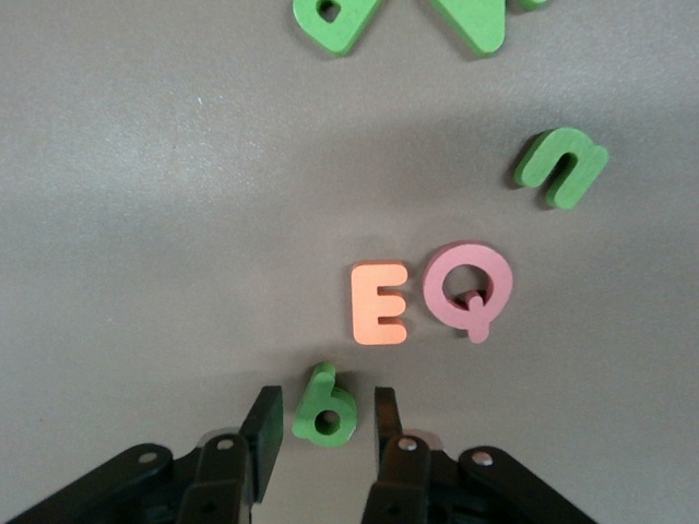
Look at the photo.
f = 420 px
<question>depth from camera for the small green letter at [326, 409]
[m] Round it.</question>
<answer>Approx. 0.18 m</answer>
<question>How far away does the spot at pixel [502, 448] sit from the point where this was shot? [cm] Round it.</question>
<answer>Approx. 18 cm</answer>
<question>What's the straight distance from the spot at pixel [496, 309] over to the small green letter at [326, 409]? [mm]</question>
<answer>Approx. 81 mm</answer>
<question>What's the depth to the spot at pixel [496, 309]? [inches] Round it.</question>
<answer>Approx. 6 in</answer>
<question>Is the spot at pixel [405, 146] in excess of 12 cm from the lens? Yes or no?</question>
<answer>Yes</answer>
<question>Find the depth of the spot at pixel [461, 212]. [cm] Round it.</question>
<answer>Approx. 16 cm</answer>
